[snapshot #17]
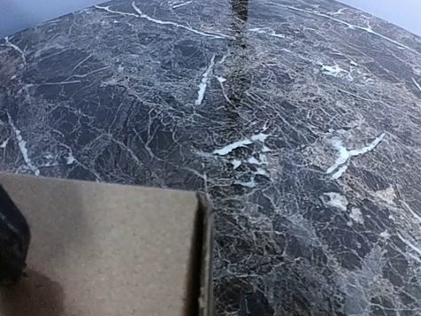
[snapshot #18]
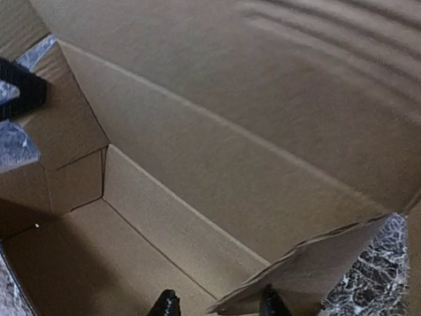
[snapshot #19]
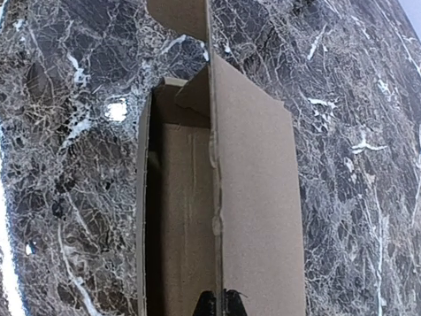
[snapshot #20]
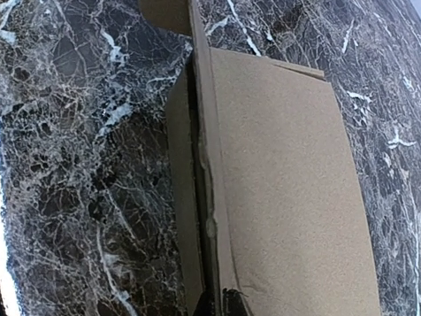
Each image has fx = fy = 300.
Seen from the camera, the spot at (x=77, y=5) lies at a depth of 18.0 cm.
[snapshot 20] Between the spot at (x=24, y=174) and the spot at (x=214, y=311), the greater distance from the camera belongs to the spot at (x=24, y=174).
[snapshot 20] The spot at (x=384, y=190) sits 25.6 cm from the camera.
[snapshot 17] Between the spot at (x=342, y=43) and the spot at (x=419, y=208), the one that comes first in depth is the spot at (x=419, y=208).
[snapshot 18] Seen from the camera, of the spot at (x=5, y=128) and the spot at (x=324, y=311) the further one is the spot at (x=5, y=128).
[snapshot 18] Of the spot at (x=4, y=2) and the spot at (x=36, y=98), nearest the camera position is the spot at (x=4, y=2).
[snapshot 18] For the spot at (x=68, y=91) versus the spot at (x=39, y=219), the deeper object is the spot at (x=39, y=219).
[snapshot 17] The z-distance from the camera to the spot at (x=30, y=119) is 22.4 cm.
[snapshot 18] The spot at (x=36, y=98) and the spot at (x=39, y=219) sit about 10.2 cm from each other.
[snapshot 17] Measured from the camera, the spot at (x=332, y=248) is 14.1 cm away.
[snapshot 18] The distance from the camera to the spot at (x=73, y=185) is 20.2 cm.
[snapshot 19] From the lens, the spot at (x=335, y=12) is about 37.0 cm away.
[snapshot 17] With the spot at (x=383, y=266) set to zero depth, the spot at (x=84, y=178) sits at 4.6 cm.
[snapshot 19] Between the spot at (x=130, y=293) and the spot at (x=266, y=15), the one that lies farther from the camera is the spot at (x=266, y=15).
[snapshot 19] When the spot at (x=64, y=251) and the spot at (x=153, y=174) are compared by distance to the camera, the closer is the spot at (x=64, y=251).
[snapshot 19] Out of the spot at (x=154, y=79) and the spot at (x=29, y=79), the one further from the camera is the spot at (x=154, y=79).
